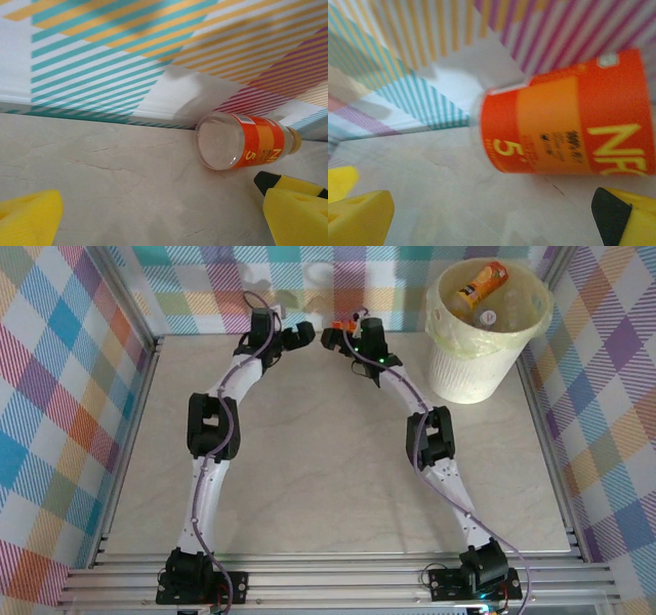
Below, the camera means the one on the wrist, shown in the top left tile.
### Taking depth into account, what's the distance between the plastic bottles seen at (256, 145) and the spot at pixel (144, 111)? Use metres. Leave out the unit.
0.114

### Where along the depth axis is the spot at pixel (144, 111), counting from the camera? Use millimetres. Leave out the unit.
202

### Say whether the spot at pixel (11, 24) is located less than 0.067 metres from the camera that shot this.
no

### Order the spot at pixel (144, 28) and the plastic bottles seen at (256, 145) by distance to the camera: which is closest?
spot at pixel (144, 28)

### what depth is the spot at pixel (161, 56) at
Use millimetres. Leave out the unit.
140

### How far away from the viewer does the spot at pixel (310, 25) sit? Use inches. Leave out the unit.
5.4

